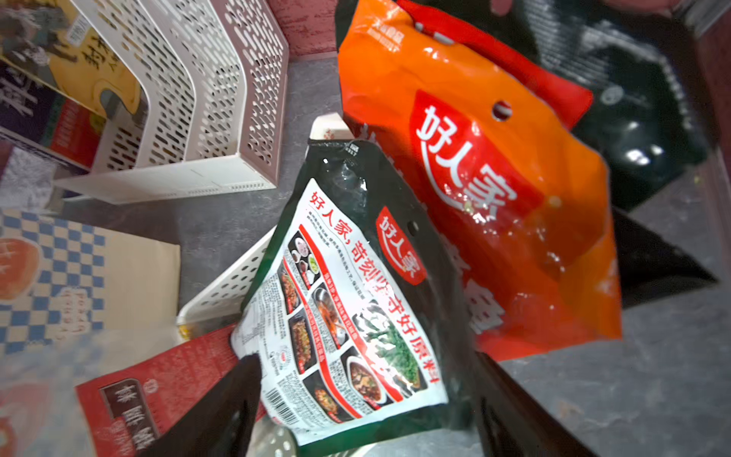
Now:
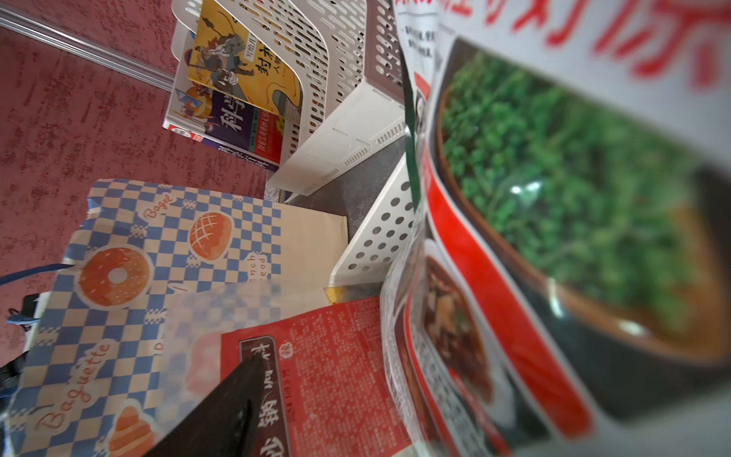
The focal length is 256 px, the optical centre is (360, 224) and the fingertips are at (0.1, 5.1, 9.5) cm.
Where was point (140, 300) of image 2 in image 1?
out of view
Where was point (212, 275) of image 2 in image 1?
[10, 318]
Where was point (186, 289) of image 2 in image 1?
out of view
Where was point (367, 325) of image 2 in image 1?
[220, 351]
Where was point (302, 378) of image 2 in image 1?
[167, 405]
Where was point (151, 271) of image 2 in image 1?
out of view
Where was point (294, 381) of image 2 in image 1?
[161, 409]
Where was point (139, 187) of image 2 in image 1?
out of view
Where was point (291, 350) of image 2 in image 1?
[155, 385]
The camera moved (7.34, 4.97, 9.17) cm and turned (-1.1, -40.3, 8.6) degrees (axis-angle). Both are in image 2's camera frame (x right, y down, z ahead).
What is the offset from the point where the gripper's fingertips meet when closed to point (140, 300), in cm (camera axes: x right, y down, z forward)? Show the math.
Same point in image 1: out of view, so can't triangulate
Depth by eye ≈ 20.5 cm
Right of the camera ≈ -17.7 cm
Down from the camera ≈ 5.7 cm
From the fingertips = (right, down, depth) - fingertips = (-17.7, 5.7, 20.5) - (0.1, 5.1, 9.5) = (-17.8, 0.6, 11.0) cm
Between the fingers? no
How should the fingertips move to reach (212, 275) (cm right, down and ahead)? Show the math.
Same point in image 1: (10, 318)
Lens distortion: small
Corrected for the turn = (10, 318) rotated by (1.1, 40.3, -8.6) degrees = (308, 298)
Parallax in x = 308 - 212 = 96 px
Pixels from centre = 308 - 360 = -52 px
Depth = (focal length * move right - pixels from centre * move ahead) / parallax = (256 * 7.34 - (-52) * 9.17) / 96 = (1879.04 - (-476.84)) / 96 = 2355.88 / 96 = 24.5 cm
Right of the camera ≈ -14.2 cm
Down from the camera ≈ 4.6 cm
From the fingertips = (right, down, depth) - fingertips = (-14.2, 4.6, 24.5) - (0.1, 5.1, 9.5) = (-14.3, -0.5, 15.0) cm
Between the fingers? no
